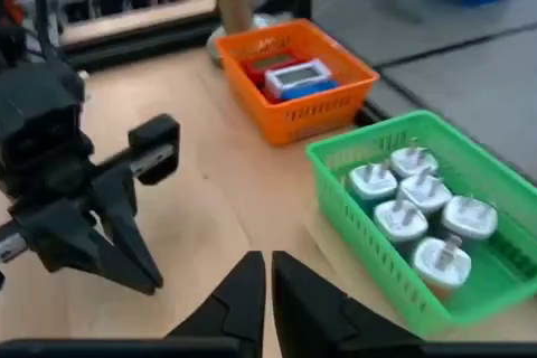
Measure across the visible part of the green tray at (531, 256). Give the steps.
True span: about 15.3 cm
Edges: (381, 122), (517, 301)
Span in pixels = sqrt((517 - 381)^2 + (301 - 122)^2) = 225 px
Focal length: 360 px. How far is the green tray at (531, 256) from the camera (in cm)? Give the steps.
Depth = focal length * true span / span in pixels = 360 * 15.3 / 225 = 24.5 cm
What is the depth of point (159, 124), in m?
0.256
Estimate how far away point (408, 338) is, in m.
0.057
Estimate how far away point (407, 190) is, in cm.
26.0
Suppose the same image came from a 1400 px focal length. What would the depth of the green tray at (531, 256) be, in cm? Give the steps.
Depth = focal length * true span / span in pixels = 1400 * 15.3 / 225 = 95.2 cm
